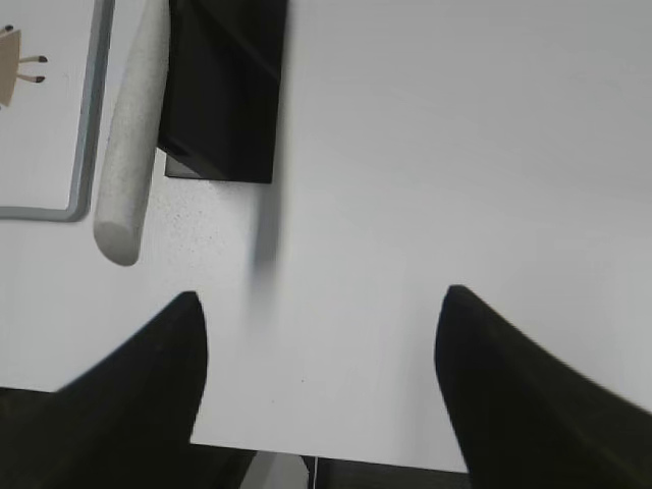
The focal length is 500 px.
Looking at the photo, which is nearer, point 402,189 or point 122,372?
point 122,372

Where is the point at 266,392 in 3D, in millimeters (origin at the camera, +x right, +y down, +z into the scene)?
(-43, 117, 350)

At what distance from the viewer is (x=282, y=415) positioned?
0.35 metres

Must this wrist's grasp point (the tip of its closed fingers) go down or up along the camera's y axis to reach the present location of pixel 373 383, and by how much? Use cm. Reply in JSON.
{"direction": "down", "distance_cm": 8.4}

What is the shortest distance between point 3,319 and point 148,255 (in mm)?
115

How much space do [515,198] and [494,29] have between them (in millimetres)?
125

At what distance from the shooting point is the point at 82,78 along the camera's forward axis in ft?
1.23

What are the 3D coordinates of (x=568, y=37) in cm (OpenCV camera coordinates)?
(17.3, -13.5, 36.2)

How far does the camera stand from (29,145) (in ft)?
1.22

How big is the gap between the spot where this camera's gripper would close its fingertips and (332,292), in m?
0.23

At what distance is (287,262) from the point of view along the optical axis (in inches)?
14.10

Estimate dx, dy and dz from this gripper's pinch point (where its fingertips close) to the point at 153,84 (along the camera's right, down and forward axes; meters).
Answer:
(-0.079, -0.091, 0.110)

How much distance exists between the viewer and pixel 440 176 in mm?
357

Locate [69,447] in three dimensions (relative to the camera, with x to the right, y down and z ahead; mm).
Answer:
(-32, 28, 63)

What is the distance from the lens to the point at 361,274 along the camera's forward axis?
1.161 ft

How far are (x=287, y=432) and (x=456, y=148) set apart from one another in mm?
232

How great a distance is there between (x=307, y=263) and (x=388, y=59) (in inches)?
6.33

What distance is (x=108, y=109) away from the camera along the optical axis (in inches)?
14.89

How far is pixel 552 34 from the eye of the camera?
36.2 cm

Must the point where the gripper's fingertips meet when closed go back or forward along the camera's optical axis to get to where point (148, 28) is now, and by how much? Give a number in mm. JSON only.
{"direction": "forward", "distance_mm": 115}

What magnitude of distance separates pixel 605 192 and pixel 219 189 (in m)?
0.27

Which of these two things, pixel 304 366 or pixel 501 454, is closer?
pixel 501 454

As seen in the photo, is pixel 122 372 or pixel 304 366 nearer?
pixel 122 372

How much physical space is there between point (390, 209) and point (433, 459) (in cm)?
17.3

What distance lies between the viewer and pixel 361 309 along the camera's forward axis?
13.85 inches
